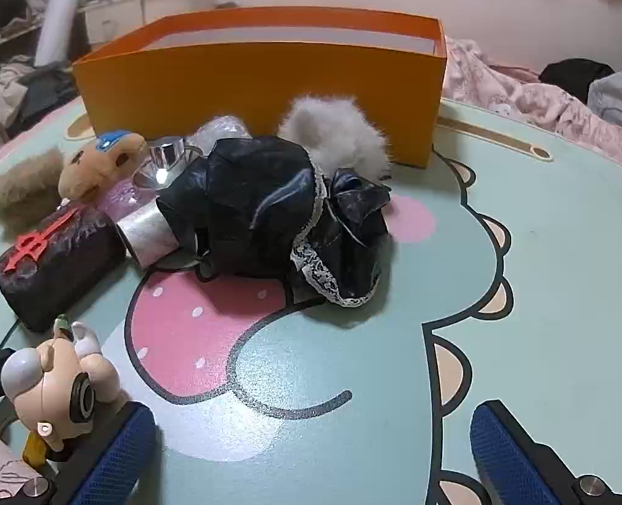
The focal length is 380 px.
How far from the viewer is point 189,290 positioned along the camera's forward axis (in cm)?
14.5

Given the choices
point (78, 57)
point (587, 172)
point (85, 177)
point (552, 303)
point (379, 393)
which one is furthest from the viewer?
point (78, 57)

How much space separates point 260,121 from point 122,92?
9.5cm

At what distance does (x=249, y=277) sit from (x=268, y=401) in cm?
5.2

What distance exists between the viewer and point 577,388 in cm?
10.9

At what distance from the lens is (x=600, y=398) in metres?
0.105

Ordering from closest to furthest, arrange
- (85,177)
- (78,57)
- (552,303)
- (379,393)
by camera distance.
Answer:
(379,393) → (552,303) → (85,177) → (78,57)

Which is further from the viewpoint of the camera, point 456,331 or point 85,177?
point 85,177

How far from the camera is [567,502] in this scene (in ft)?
0.164

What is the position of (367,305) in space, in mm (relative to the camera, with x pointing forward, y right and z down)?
(138, 21, 20)

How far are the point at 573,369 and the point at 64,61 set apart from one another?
1.880 m

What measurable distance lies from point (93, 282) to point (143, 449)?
0.277 feet

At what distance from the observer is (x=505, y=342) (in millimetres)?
125

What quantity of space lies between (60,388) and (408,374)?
112 millimetres

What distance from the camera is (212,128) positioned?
0.177 m

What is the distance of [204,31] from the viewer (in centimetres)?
27.9

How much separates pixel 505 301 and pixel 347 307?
66mm

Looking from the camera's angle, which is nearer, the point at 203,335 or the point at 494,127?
the point at 203,335

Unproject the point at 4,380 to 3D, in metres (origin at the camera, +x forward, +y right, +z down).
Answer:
(0.086, -0.099, 0.038)

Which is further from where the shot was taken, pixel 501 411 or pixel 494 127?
pixel 494 127

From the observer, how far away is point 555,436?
3.82 inches

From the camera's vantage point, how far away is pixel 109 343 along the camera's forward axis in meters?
0.126

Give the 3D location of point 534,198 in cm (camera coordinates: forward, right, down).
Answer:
(19.1, 12.8, -3.4)
